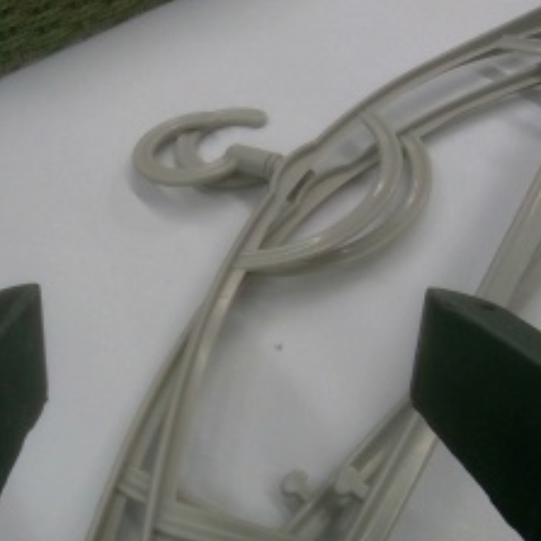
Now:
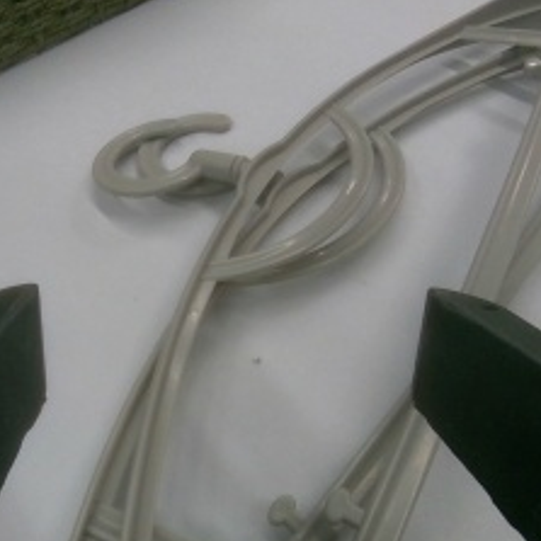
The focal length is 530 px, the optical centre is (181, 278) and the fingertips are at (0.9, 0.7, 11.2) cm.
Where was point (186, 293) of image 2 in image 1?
[216, 281]
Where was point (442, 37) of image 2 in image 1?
[480, 45]
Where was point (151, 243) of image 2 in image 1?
[185, 231]
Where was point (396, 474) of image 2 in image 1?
[400, 458]
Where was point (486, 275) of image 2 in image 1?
[500, 281]
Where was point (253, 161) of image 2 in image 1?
[286, 159]
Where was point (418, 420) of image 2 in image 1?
[420, 414]
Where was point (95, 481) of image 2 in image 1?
[126, 445]
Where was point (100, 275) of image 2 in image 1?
[135, 258]
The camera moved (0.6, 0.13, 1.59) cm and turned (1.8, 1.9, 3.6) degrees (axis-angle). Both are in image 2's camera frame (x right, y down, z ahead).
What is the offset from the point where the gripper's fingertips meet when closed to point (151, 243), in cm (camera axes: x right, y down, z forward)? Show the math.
Same point in image 1: (185, 231)
Lens distortion: small
With the camera's turn undone = (185, 231) rotated by (-1.8, -1.9, -3.6) degrees = (165, 248)
Shift in x = 165 - 151 = 14 px
Pixels from centre = 165 - 181 = -16 px
Depth = (focal length · move right - pixels from centre · move ahead) / shift = (530 · 0.6 - (-16) · 1.59) / 14 = (318 - (-25.44)) / 14 = 343.44 / 14 = 24.5 cm
Right of the camera = (x - centre x) · depth / focal length = (151 - 181) · 24.5 / 530 = -1.4 cm
Down from the camera = (y - centre y) · depth / focal length = (243 - 278) · 24.5 / 530 = -1.6 cm
Offset = (right, down, depth) - fingertips = (-1.4, -1.6, 24.5) - (0.9, 0.7, 11.2) = (-2.3, -2.3, 13.3) cm
Would the fingertips close on that exact spot? no
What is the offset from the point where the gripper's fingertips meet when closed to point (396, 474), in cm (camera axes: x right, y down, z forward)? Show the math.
Same point in image 1: (400, 458)
Lens distortion: small
With the camera's turn undone = (400, 458) rotated by (-1.8, -1.9, -3.6) degrees = (393, 461)
Shift in y = 461 - 474 = -13 px
Pixels from centre = 461 - 278 = 183 px
Depth = (focal length · move down - pixels from centre · move ahead) / shift = (530 · 0.13 - 183 · 1.59) / (-13) = (68.9 - 290.97) / (-13) = -222.07 / (-13) = 17.1 cm
Right of the camera = (x - centre x) · depth / focal length = (396 - 181) · 17.1 / 530 = 6.9 cm
Down from the camera = (y - centre y) · depth / focal length = (474 - 278) · 17.1 / 530 = 6.3 cm
Offset = (right, down, depth) - fingertips = (6.9, 6.3, 17.1) - (0.9, 0.7, 11.2) = (6.0, 5.6, 5.9) cm
Would the fingertips close on that exact spot? no
